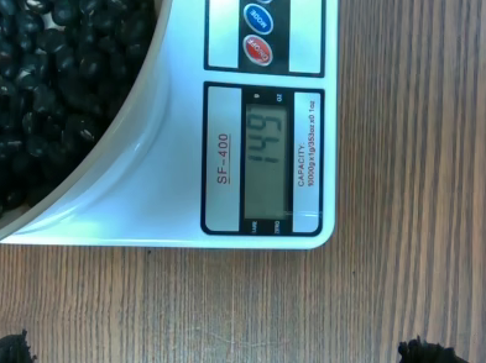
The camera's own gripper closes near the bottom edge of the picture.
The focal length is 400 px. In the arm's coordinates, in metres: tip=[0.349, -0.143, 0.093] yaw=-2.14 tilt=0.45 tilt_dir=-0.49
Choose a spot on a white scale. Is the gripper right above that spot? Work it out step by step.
White scale: at (228, 187)
Where the gripper would land: (233, 285)
Offset right in the image ≈ -0.002 m
Offset up in the image ≈ 0.047 m
Image right, in the arm's axes = (cos(yaw), sin(yaw)) = (cos(-2.14), sin(-2.14)) = (-0.539, -0.842)
Image up, in the arm's axes = (-sin(yaw), cos(yaw)) = (0.842, -0.539)
Move = offset right * image right + offset up * image up = -0.002 * (-0.539, -0.842) + 0.047 * (0.842, -0.539) = (0.041, -0.024) m
Target = tip + move = (0.349, -0.143) + (0.041, -0.024) = (0.390, -0.167) m
Length of the move = sqrt(0.041^2 + (-0.024)^2) = 0.048 m
Lined up (within 0.02 m)? 0.048 >= 0.02, so no
